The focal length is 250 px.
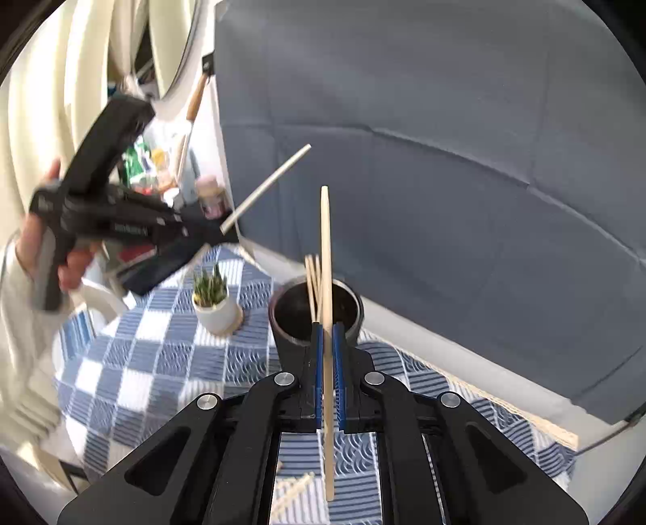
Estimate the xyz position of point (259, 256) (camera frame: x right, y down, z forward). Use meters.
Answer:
(-0.162, -0.032, 0.632)

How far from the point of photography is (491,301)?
0.300 meters

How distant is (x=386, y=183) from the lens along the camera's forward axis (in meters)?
0.315

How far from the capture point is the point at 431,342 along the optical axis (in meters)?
0.413

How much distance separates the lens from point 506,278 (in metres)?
0.267

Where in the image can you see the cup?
(343, 319)

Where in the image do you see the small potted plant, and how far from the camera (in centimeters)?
[214,303], 37.8 centimeters

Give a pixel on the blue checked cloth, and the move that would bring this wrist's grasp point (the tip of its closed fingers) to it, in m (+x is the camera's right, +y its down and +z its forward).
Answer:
(154,355), offset (-0.314, 0.126, 0.236)

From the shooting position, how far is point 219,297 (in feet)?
1.243

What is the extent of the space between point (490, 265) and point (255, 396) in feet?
1.062

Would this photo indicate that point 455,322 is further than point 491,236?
Yes

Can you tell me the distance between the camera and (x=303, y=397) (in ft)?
0.236

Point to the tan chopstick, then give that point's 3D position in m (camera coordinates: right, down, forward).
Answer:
(326,262), at (0.002, -0.004, 0.136)

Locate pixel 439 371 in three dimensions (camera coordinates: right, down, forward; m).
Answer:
(0.199, 0.173, 0.361)

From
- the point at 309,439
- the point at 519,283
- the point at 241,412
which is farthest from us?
the point at 309,439

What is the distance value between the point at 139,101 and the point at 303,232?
38.7cm

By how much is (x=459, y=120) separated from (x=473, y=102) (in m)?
0.029

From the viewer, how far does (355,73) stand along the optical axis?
242 mm

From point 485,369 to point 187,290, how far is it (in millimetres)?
629

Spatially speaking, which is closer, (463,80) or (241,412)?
(241,412)

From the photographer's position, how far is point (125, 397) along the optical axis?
0.292m
